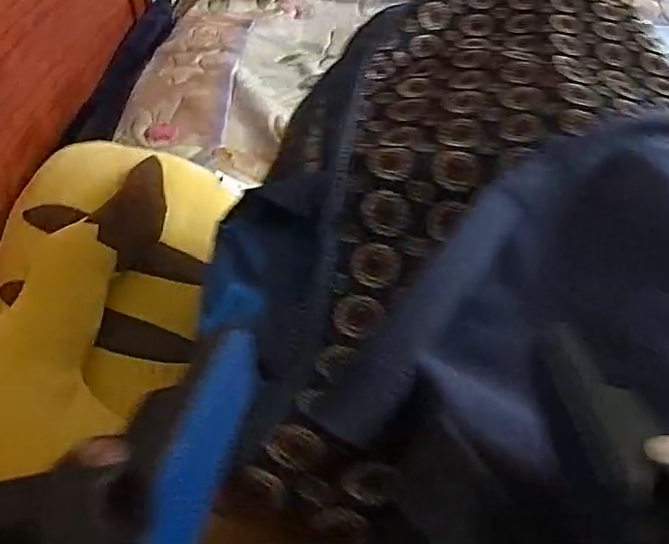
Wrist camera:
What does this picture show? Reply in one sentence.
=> A gripper is working over a dark blue piece of fabric lying on a dark cloth with a ring pattern, beside a yellow and brown plush item and a floral cover.
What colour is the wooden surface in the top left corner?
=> It is reddish-brown.
Which is nearer to the camera, would you say: the point at (x=475, y=108) or the yellow plush toy at (x=62, y=313)?
=> Pretty sure it's the point at (x=475, y=108).
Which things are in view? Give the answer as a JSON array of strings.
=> ["yellow and brown plush item", "dark blue fabric", "dark cloth with ring pattern", "floral cover", "reddish-brown wooden panel", "gripper jaws"]
